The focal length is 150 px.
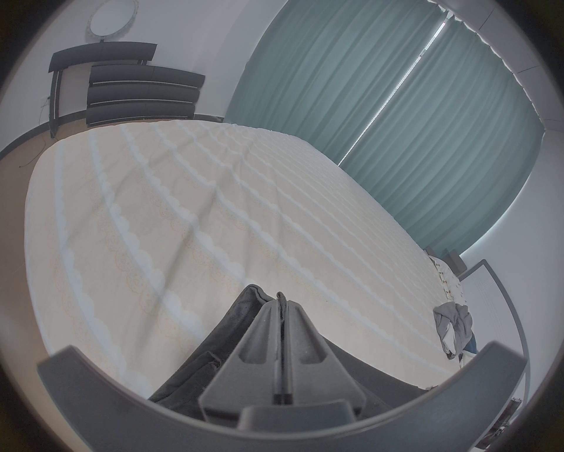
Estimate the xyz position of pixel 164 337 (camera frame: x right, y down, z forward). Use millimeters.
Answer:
(-105, 99, 95)

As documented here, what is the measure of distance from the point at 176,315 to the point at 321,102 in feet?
5.960

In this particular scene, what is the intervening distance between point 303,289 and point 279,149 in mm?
556

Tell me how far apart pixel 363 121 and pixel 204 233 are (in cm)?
162.0

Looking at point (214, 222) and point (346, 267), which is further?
point (346, 267)

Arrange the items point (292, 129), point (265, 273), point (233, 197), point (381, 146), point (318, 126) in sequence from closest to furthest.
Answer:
point (265, 273) → point (233, 197) → point (381, 146) → point (318, 126) → point (292, 129)

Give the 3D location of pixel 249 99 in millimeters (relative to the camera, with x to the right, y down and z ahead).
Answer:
(-412, -1621, 1578)

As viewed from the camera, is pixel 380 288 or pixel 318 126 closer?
pixel 380 288

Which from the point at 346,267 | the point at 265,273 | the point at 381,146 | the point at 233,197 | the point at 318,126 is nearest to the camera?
the point at 265,273

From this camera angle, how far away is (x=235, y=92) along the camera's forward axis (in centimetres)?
161.8

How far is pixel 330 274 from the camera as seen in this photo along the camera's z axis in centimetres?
25.9

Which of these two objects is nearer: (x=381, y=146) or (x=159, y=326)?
(x=159, y=326)

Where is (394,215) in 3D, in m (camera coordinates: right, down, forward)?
(1.131, -0.110, 1.303)

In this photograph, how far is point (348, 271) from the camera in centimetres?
28.9

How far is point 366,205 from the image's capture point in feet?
2.377

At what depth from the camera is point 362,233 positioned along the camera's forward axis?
0.453 metres

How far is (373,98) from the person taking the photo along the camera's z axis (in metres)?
1.004

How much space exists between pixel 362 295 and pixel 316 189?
1.113 ft

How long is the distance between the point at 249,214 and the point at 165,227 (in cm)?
12.9

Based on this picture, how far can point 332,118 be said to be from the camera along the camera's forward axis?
1.267 m

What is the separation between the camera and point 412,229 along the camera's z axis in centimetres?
125.5

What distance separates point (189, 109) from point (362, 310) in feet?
7.438

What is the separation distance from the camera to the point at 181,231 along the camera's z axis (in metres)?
0.168
